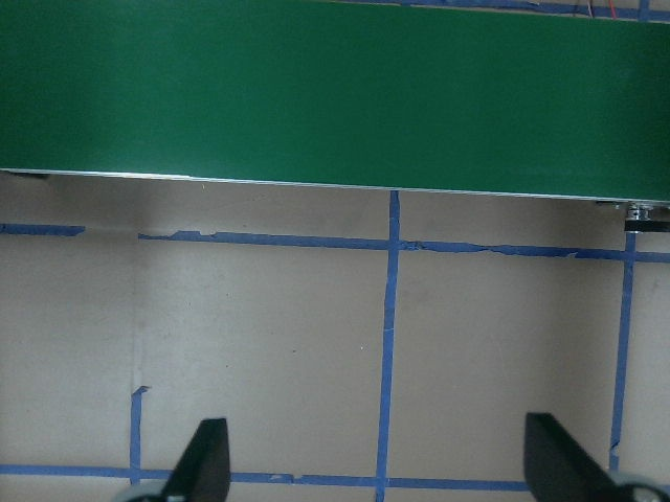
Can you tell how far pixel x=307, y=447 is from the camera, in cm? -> About 48.8 centimetres.
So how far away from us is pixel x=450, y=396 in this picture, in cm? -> It's about 48.9 centimetres away.
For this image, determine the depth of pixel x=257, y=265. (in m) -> I'd say 0.479 metres.
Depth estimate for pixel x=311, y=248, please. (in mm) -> 480 millimetres from the camera.
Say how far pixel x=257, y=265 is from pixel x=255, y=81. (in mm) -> Estimated: 174 millimetres.
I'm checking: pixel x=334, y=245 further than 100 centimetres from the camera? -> No
